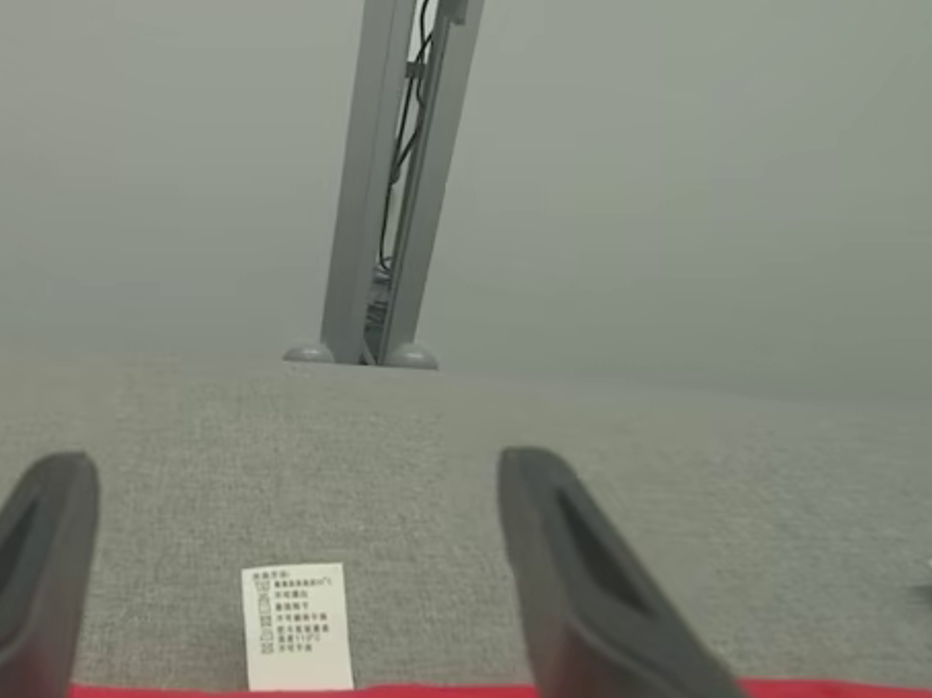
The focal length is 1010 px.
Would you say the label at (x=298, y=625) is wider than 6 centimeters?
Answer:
no
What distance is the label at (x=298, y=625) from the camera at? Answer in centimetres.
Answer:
~24 centimeters
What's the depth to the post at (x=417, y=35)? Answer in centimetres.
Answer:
~64 centimeters
